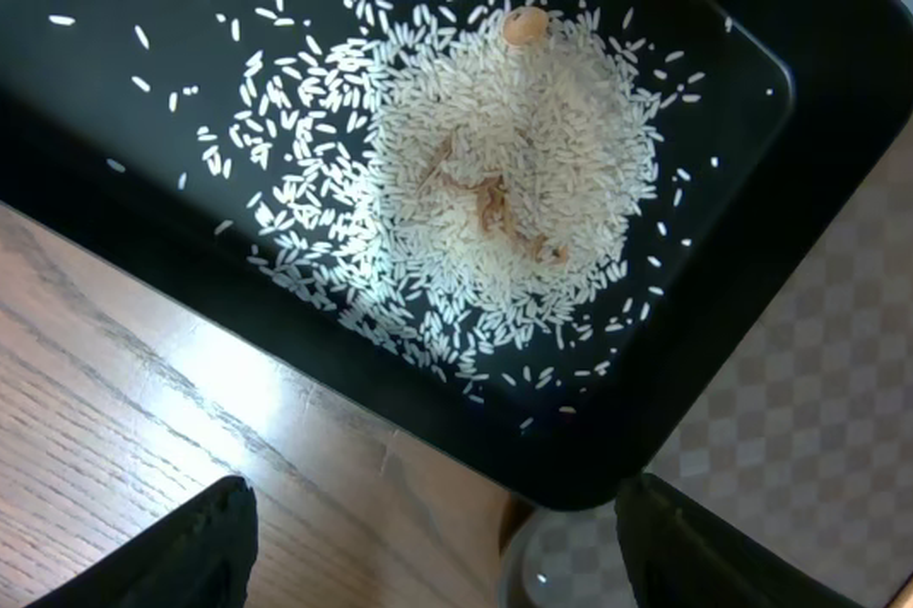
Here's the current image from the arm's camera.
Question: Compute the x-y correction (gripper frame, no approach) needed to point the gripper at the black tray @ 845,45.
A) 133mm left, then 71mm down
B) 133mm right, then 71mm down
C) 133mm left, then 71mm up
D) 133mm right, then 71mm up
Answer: D)

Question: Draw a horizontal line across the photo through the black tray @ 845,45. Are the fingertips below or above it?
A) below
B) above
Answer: A)

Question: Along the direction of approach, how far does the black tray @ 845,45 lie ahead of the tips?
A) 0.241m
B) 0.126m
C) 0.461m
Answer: B)

